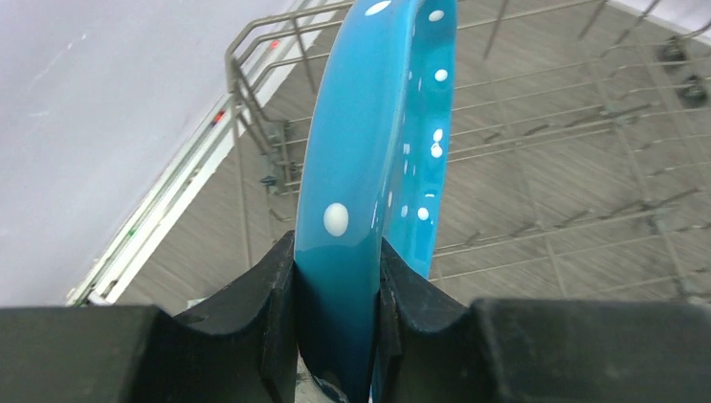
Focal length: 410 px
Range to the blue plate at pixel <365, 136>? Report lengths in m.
roughly 0.098 m
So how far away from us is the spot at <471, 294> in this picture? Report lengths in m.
roughly 0.430 m
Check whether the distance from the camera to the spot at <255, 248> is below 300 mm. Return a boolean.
false
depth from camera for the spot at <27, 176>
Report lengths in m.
roughly 0.364 m
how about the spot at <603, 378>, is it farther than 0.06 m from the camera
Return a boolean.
false
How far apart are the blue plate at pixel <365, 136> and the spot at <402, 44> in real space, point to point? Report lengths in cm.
roughly 2.6 cm
